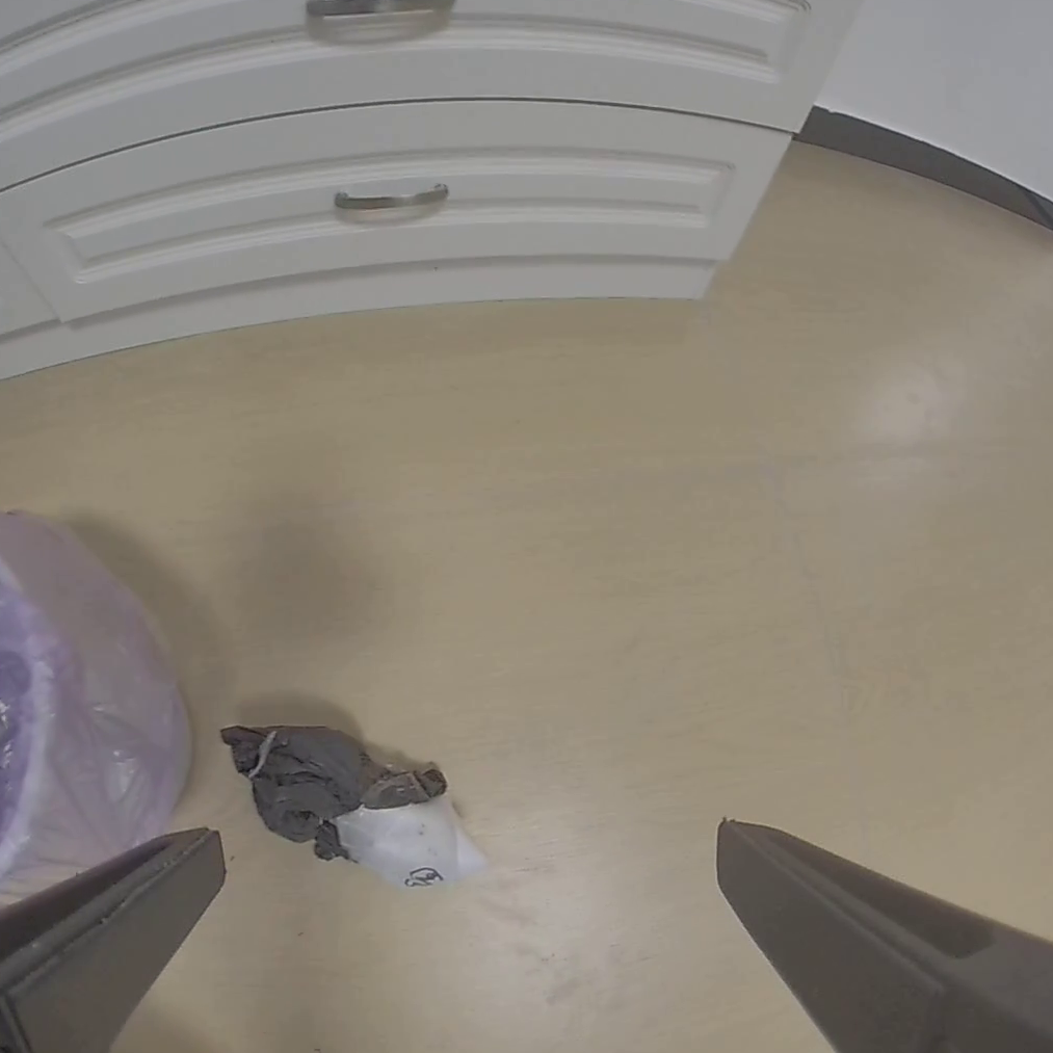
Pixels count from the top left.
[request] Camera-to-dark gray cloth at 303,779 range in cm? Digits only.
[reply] 34.1
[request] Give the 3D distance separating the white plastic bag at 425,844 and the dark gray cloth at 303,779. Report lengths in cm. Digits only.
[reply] 9.9
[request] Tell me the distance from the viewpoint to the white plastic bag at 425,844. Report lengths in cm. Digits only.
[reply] 35.7
